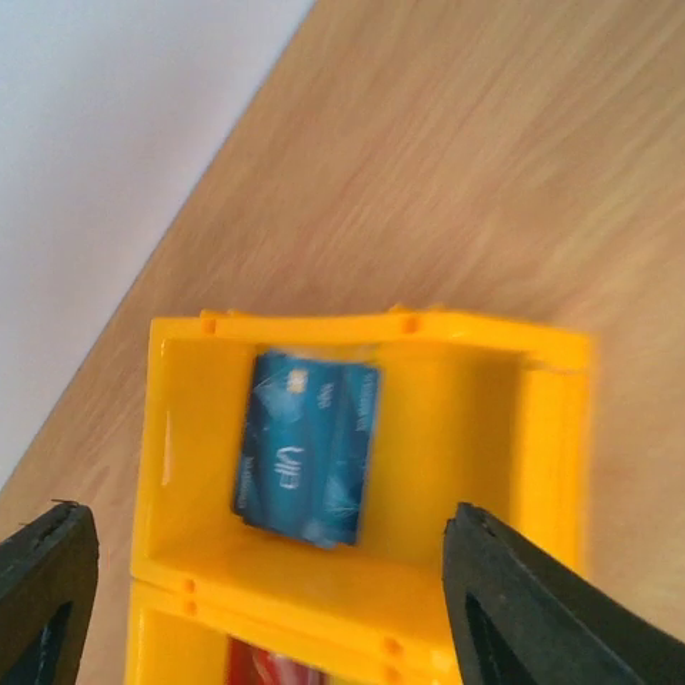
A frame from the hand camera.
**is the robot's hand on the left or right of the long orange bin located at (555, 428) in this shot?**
left

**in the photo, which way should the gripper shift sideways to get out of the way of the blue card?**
left

